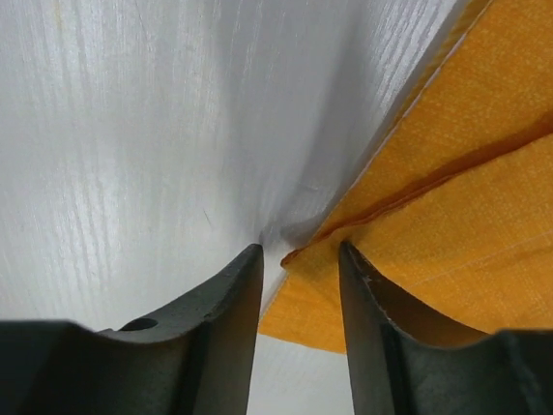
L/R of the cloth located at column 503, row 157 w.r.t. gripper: Right
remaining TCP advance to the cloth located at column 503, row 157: 7mm
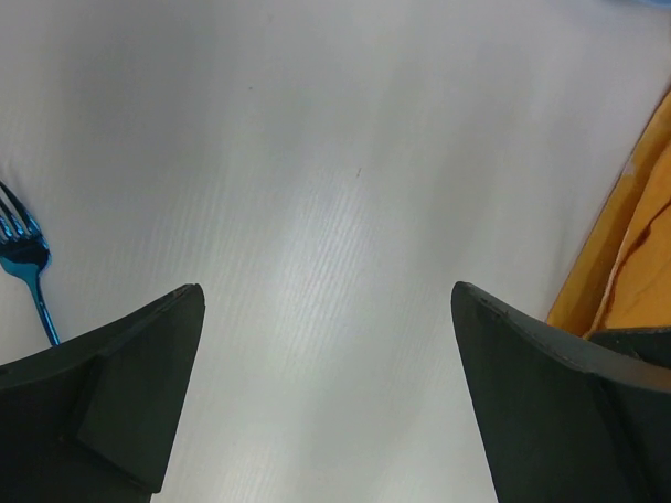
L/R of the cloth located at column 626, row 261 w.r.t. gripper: Right
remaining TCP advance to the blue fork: 59mm
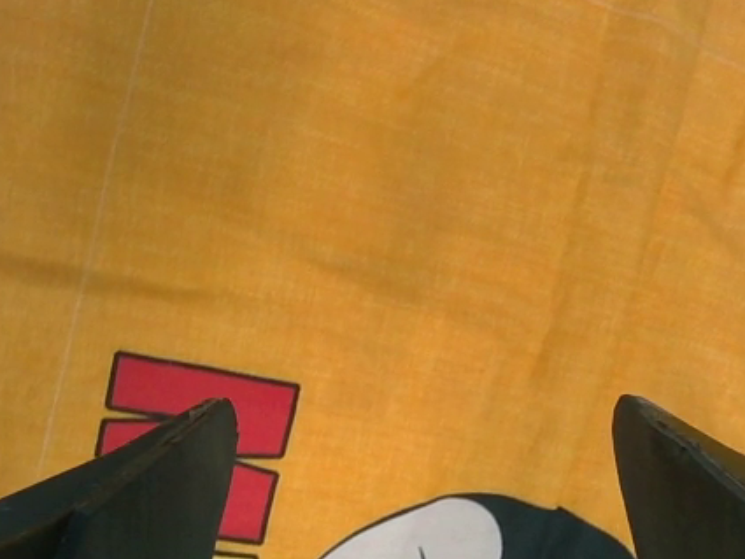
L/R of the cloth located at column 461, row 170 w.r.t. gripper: Right
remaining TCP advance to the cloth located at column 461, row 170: 151mm
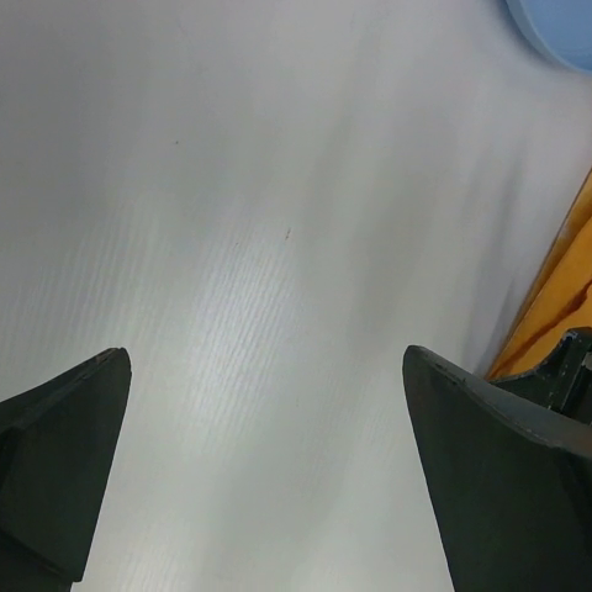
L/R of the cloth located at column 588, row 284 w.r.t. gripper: Right
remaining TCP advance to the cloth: 198mm
